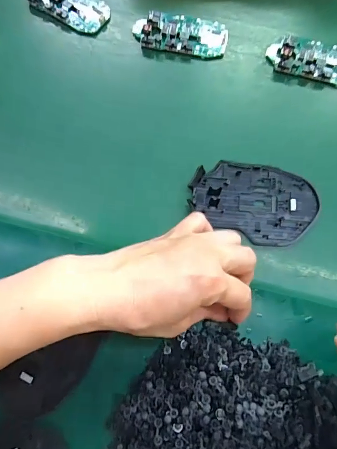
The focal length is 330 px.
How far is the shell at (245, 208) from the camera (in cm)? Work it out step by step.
Edges: (193, 175), (311, 224)
Actual size: about 11.6 cm
Size in the image = sqrt((311 - 193)^2 + (224 - 175)^2) = 128 px
Depth = focal length * actual size / size in the image = 330 * 11.6 / 128 = 29.9 cm
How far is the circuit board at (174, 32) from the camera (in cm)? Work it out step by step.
Edges: (132, 26), (227, 43)
Actual size: about 10.1 cm
Size in the image = sqrt((227 - 132)^2 + (43 - 26)^2) = 97 px
Depth = focal length * actual size / size in the image = 330 * 10.1 / 97 = 34.4 cm
